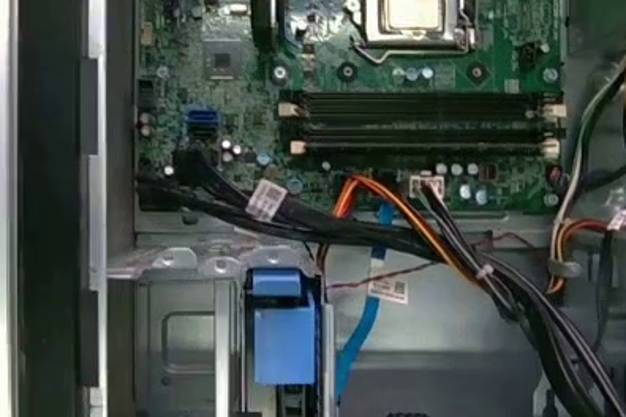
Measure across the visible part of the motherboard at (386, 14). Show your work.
Real span ≈ 24.5 cm
Edge pixels: (139, 14), (560, 14)
Apparent span = 560 − 139 = 421 px
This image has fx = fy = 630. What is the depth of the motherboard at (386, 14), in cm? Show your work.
Depth = focal length × real span / apparent span = 630 × 24.5 / 421 = 36.7 cm
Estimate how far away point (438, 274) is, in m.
0.38
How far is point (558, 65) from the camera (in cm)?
36.5
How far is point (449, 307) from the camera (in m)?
0.38
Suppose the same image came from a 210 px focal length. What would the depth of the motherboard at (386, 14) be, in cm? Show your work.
Depth = focal length × real span / apparent span = 210 × 24.5 / 421 = 12.2 cm
